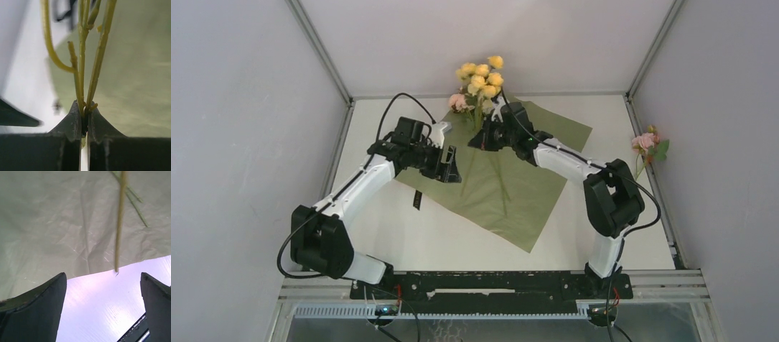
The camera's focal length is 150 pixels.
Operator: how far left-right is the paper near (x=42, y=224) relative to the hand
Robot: Left by 98 mm.
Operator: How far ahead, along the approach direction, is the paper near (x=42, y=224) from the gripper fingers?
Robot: 113 mm.
